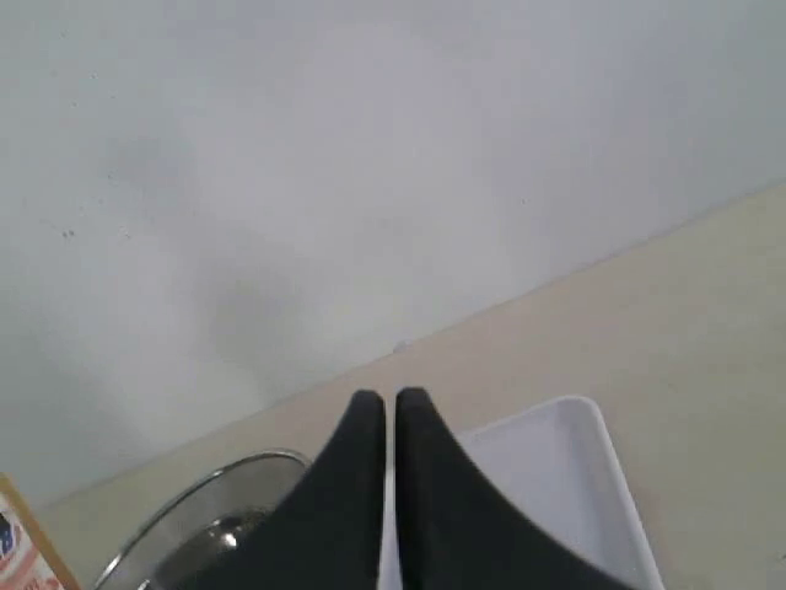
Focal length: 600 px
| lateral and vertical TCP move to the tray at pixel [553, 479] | right 12.1 cm, down 22.5 cm |
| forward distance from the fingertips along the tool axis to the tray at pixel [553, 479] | 25.6 cm |
